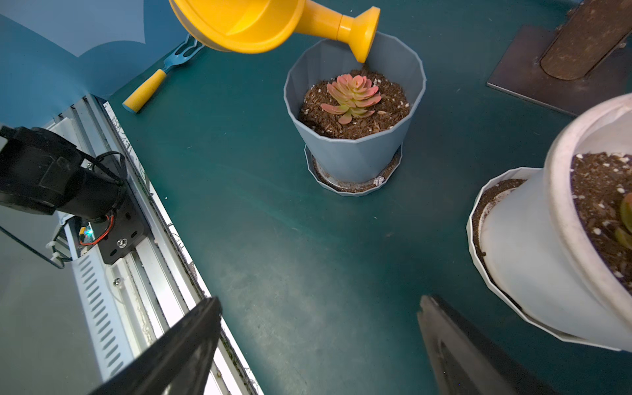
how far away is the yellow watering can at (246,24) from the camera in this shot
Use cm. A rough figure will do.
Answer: about 15 cm
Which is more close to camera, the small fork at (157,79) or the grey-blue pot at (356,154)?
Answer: the grey-blue pot
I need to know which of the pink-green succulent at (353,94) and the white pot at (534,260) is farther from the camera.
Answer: the pink-green succulent
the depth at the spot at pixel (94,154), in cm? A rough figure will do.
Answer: about 42 cm
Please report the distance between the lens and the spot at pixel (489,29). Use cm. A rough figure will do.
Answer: about 38 cm
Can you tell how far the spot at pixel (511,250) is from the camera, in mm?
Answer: about 205 mm
